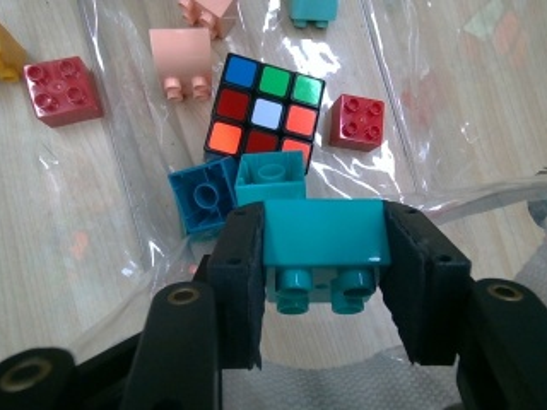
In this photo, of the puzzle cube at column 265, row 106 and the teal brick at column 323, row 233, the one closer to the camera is the teal brick.
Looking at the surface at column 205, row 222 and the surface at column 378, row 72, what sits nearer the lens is the surface at column 205, row 222.
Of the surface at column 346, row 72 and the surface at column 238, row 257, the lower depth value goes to the surface at column 238, row 257.
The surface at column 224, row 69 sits 19.7 cm from the camera.
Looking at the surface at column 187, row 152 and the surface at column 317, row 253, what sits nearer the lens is the surface at column 317, row 253.
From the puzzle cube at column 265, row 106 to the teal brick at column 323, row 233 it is 12.5 cm.
